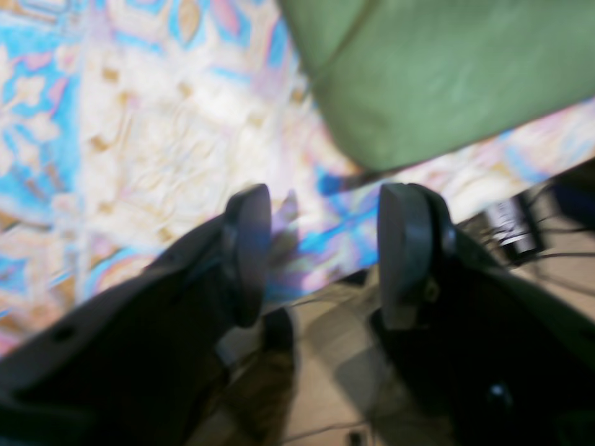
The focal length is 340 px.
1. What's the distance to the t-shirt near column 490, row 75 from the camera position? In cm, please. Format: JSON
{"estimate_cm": 12.2}
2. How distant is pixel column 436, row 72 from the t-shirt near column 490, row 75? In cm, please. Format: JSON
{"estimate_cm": 2.2}
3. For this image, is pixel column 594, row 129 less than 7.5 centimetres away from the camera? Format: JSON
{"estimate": false}
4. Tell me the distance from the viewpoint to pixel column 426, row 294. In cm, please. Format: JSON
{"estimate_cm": 8.4}
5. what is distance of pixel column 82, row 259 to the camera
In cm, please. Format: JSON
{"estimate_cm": 19.8}
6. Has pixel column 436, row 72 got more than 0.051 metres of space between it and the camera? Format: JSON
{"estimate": true}
